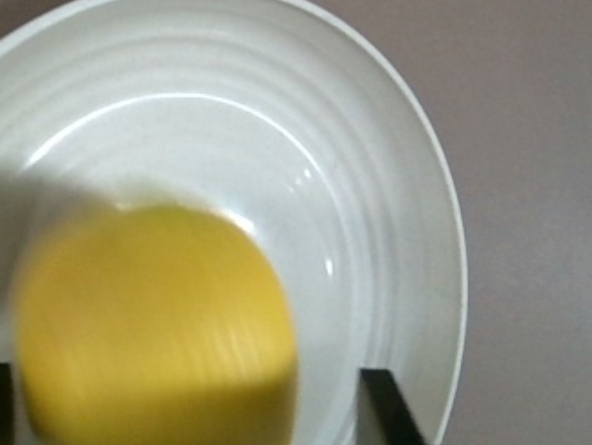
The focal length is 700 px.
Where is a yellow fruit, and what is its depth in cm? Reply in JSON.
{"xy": [157, 357], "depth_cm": 13.0}
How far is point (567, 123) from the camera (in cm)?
30.8
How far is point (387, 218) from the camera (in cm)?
22.7
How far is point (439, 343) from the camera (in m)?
0.233
